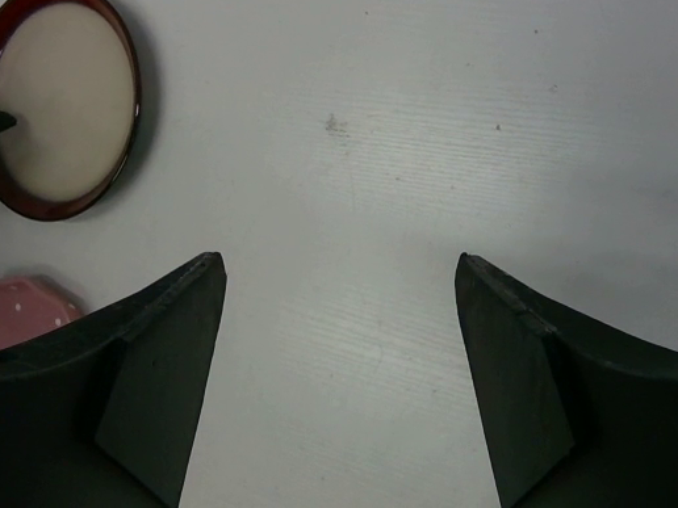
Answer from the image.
- If I add a logo on one half, which half keeps it off the dark-red-rimmed plate at pixel <54, 64>, right or left?
- Right.
- If the dark-red-rimmed plate at pixel <54, 64> were nudged away from the picture's centre line, which way would it travel, left or right?
- Left.
